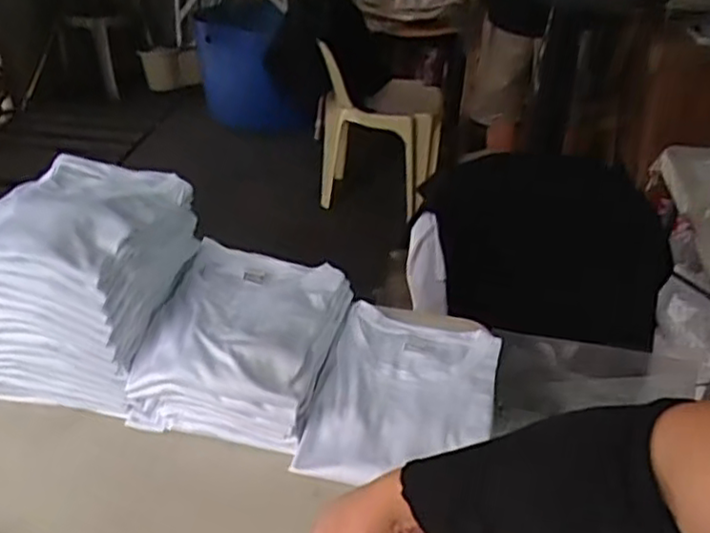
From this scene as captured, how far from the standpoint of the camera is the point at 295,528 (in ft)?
2.260

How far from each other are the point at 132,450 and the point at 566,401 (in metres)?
0.850

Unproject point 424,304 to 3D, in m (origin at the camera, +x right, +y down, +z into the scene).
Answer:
(0.137, 0.075, 1.359)

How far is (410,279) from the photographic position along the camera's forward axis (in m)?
1.317

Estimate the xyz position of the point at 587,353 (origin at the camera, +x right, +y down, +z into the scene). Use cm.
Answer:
(44.3, 16.6, 130.5)

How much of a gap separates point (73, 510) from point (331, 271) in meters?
0.417

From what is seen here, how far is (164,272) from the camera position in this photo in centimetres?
86.0

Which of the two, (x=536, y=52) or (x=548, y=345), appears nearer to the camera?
(x=548, y=345)

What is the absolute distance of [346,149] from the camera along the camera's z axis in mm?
2806

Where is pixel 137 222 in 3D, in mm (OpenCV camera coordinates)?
(-251, -51, 794)

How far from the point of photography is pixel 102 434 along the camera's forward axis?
796mm

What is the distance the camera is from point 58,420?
81.7 cm

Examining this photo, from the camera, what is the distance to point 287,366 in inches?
31.10

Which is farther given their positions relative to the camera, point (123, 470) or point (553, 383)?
point (553, 383)

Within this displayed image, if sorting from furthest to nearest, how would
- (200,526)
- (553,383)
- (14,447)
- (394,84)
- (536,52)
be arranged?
(394,84)
(536,52)
(553,383)
(14,447)
(200,526)

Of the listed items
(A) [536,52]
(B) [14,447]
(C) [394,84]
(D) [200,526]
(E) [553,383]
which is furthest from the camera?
(C) [394,84]

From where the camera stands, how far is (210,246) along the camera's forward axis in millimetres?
933

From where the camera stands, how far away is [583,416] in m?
0.449

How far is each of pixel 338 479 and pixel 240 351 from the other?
0.574 ft

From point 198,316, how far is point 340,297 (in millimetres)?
191

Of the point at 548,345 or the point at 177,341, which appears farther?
the point at 548,345

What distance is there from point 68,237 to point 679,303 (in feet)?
4.613

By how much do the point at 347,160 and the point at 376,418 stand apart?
7.244ft
